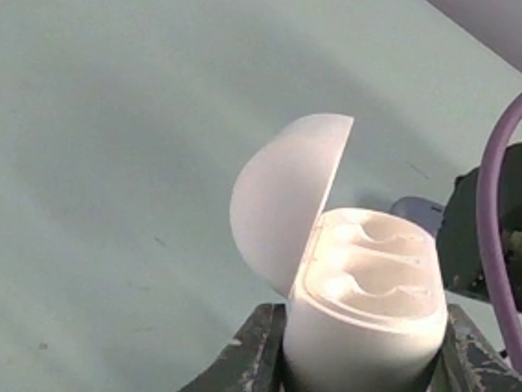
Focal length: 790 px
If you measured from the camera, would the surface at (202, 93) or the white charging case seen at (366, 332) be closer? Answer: white charging case seen at (366, 332)
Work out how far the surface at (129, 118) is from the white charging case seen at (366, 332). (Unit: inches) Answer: 19.8
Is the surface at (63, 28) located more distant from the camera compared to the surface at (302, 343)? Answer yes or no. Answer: yes
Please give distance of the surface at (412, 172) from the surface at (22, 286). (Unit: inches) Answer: 12.8
